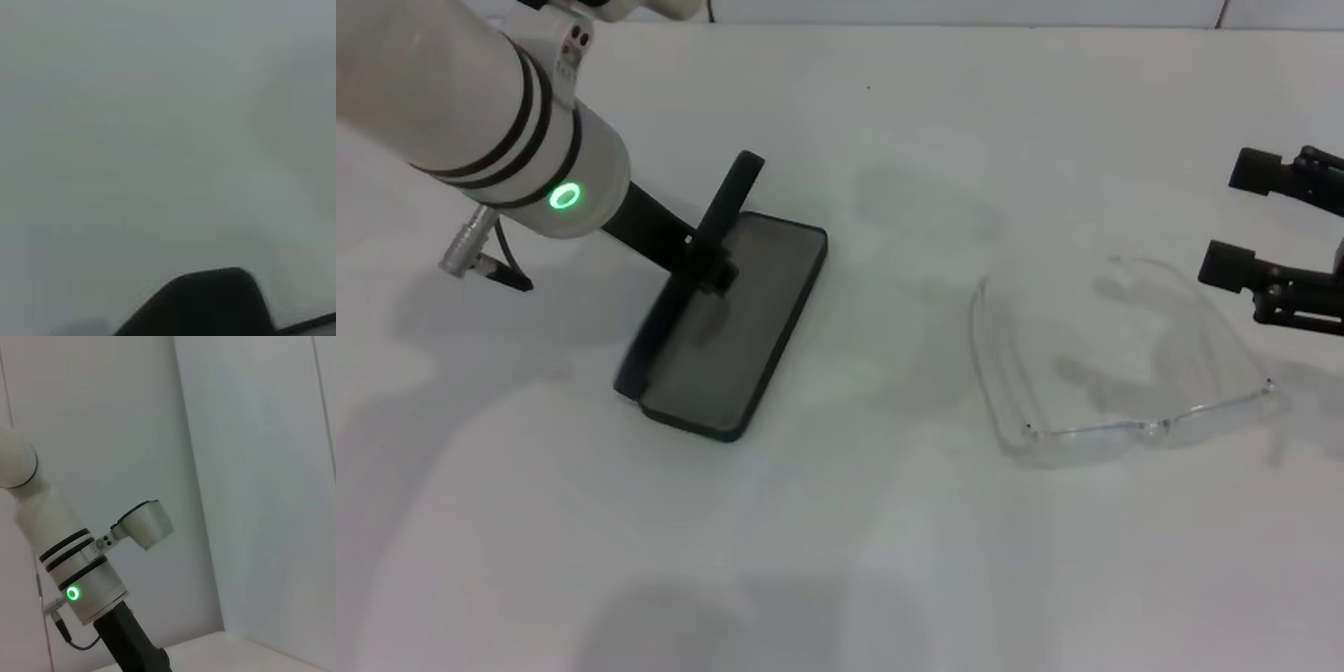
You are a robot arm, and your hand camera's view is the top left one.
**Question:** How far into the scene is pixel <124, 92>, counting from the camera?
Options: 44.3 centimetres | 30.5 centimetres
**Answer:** 30.5 centimetres

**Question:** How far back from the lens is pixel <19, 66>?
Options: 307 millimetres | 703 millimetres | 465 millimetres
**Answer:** 307 millimetres

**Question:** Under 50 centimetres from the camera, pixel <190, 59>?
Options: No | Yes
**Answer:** Yes

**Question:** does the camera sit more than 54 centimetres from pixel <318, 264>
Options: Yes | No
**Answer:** No

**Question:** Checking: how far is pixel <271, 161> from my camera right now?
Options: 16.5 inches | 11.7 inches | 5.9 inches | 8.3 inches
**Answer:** 11.7 inches

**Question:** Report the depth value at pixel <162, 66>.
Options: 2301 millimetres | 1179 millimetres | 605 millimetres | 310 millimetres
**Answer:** 310 millimetres

